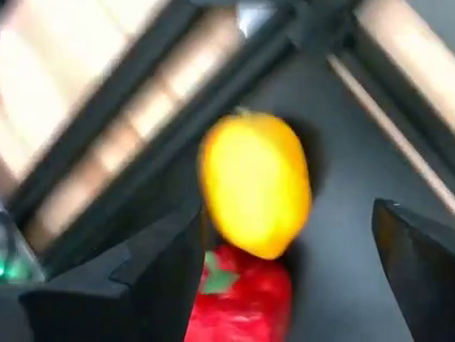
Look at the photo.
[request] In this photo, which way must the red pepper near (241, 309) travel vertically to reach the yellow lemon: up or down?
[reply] up
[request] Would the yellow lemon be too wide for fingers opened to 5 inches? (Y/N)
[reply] N
